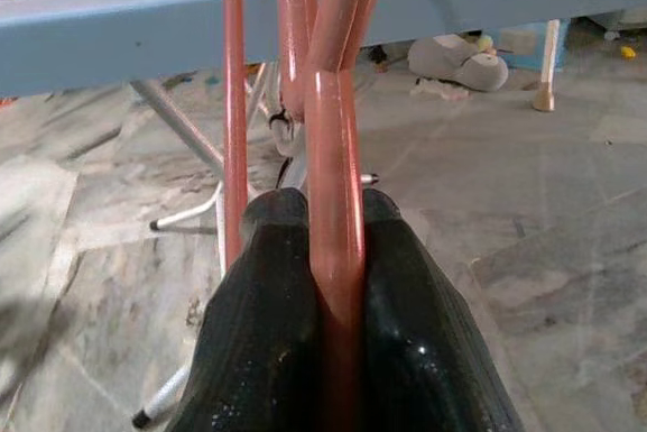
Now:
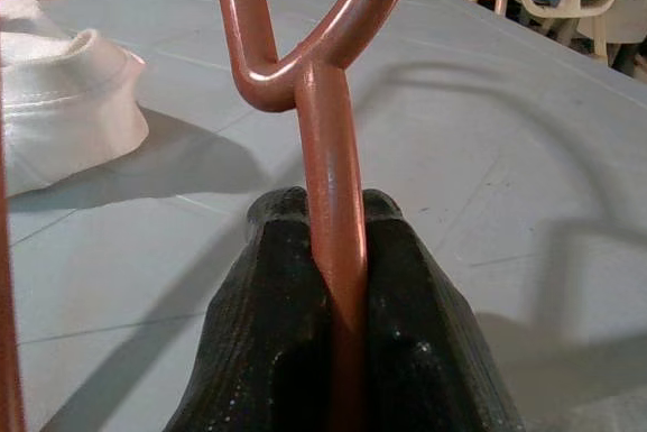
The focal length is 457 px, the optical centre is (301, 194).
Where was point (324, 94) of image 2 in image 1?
moved
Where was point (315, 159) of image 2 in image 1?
moved
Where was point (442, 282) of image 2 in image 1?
on the gripper
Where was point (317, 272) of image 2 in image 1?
on the gripper
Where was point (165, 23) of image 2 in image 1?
out of view
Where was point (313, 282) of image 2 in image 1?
on the gripper
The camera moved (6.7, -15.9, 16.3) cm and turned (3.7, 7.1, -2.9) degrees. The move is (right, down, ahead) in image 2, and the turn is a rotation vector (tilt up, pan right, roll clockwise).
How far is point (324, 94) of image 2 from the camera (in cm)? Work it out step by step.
In image 1: it moved, so can't triangulate
Estimated depth ≈ 7.2 cm
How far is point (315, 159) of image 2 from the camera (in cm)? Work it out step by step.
In image 1: it moved, so can't triangulate
Estimated depth ≈ 7.0 cm
